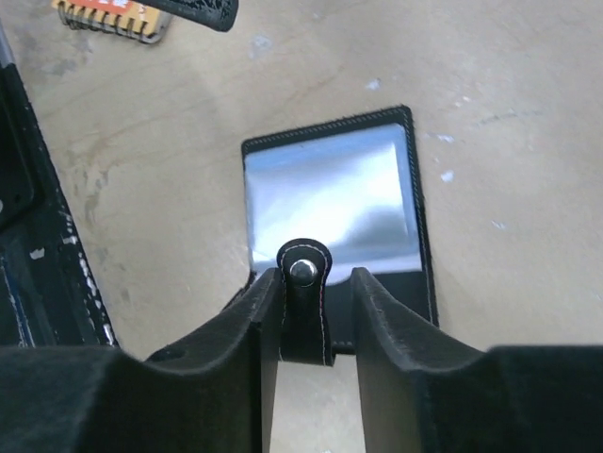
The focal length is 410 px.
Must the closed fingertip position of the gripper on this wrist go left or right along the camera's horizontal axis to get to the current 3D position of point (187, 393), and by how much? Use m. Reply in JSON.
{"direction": "left", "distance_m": 0.019}

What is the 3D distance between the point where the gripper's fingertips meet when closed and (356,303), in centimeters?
3.2

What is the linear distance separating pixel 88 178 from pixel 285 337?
23.2 centimetres

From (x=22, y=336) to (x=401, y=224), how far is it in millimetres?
272

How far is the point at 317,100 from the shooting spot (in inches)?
9.92

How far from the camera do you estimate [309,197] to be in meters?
0.238

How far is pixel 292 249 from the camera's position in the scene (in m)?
0.143

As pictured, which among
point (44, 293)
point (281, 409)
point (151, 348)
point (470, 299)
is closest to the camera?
point (470, 299)

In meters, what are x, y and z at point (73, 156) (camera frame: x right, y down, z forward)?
(-0.170, -0.052, 0.311)

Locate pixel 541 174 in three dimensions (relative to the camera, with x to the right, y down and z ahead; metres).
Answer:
(0.123, -0.027, 0.204)

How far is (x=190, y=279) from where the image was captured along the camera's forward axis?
0.261m

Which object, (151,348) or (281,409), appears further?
(151,348)

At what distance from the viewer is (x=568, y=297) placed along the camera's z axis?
191mm

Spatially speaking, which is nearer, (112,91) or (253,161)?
(253,161)

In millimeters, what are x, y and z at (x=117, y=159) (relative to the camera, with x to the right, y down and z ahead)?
(-131, -48, 297)

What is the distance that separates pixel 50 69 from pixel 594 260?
39.7 cm

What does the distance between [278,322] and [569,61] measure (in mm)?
205

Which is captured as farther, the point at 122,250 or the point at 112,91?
the point at 112,91

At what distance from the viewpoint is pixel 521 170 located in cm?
20.7

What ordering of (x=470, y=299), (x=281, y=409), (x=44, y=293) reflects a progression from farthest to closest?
(x=44, y=293), (x=281, y=409), (x=470, y=299)

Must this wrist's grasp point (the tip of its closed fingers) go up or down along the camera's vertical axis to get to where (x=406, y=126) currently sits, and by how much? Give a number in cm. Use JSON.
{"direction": "up", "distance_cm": 7.2}

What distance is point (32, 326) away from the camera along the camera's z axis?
0.955 feet

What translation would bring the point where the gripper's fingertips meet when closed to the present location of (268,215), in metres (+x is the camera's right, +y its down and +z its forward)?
(-0.024, -0.024, 0.087)

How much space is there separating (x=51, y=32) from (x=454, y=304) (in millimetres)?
369

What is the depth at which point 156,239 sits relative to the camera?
27.5 cm

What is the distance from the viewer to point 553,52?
0.693 feet

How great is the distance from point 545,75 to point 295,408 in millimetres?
225
